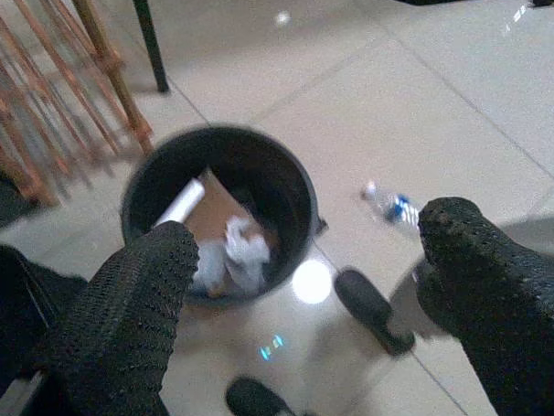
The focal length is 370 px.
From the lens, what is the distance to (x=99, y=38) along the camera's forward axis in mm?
480

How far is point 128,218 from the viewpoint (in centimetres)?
43.7

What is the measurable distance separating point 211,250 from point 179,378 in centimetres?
24.3

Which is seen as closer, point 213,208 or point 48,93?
point 213,208

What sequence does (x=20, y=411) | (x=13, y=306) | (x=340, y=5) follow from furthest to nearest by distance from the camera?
1. (x=340, y=5)
2. (x=13, y=306)
3. (x=20, y=411)

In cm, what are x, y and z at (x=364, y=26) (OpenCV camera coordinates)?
(21.8, -45.3, 91.3)

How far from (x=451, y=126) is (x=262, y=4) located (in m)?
0.541

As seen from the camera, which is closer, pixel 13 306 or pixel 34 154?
pixel 13 306

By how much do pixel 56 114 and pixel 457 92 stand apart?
880 mm

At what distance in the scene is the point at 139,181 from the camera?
0.459m

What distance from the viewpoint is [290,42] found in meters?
0.875

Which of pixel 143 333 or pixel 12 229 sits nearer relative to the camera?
pixel 143 333

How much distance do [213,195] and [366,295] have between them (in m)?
0.330

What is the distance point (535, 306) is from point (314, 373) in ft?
2.096

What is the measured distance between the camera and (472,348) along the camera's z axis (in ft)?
0.255

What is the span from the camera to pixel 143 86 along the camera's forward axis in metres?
0.790

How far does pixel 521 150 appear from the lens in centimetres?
82.7

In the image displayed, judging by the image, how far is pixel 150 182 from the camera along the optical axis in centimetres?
48.5

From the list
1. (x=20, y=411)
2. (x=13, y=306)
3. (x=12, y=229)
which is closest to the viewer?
(x=20, y=411)

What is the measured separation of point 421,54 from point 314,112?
0.331 m

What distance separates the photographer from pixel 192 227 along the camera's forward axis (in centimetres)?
53.8

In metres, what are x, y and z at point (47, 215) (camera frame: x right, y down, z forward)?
(-0.416, 0.013, 0.676)

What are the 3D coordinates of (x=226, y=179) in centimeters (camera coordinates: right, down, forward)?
(-7.9, -4.5, 58.8)
